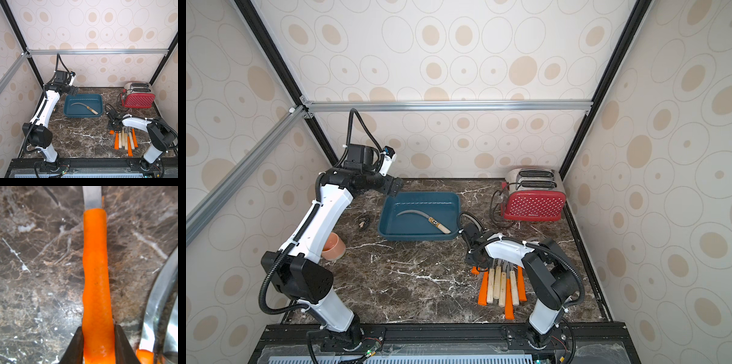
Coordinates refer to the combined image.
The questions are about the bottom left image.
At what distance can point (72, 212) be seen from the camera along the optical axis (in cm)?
7.8

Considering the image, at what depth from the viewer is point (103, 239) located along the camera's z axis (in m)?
0.069

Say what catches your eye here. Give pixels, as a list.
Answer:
- lone orange-handled sickle (96, 270)

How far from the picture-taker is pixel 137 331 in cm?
9.1

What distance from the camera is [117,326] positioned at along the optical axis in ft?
0.288

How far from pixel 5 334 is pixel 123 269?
14.5cm

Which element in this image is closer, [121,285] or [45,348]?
[121,285]

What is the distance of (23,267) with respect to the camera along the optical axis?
0.098m

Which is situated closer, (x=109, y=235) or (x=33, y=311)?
(x=109, y=235)

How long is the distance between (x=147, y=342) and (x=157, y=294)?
0.145 feet

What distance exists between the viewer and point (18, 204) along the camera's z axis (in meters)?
0.085

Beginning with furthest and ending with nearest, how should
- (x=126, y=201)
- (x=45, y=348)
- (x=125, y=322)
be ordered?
(x=45, y=348), (x=125, y=322), (x=126, y=201)

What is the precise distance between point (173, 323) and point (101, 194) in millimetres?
107

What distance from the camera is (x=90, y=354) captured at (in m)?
0.079

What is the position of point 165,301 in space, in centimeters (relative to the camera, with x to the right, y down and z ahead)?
(6.4, 2.1, 7.8)

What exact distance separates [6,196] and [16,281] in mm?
66

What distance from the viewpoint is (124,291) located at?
8.4 cm

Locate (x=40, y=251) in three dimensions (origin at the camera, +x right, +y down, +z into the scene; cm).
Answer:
(-4.1, -1.9, 9.1)
